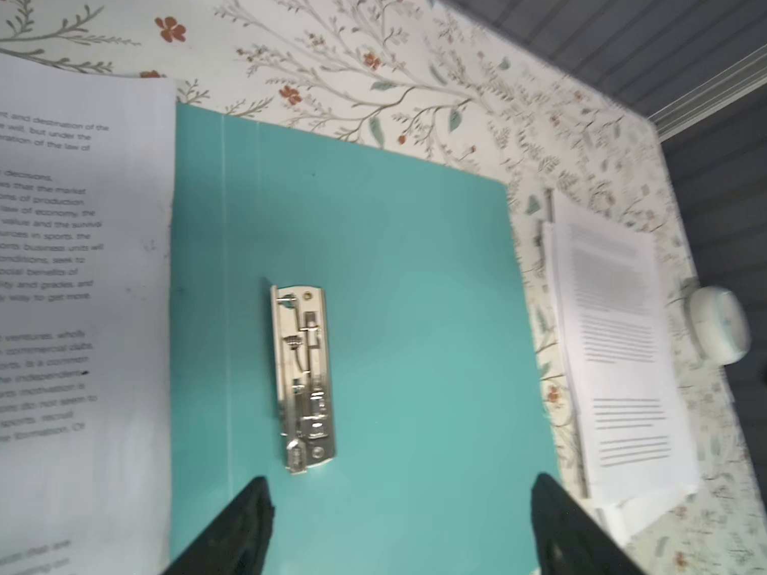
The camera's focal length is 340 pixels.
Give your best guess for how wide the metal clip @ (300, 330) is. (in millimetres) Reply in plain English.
Edge to edge, the metal clip @ (300, 330) spans 30 mm.
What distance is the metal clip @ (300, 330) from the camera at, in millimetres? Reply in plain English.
Looking through the camera, the metal clip @ (300, 330) is about 207 mm away.
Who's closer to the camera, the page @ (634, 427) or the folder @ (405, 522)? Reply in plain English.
Of the folder @ (405, 522) and the page @ (634, 427), the one nearer the lens is the folder.
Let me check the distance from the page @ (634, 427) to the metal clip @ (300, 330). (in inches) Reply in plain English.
Measured in 3D, the distance from the page @ (634, 427) to the metal clip @ (300, 330) is 14.6 in.
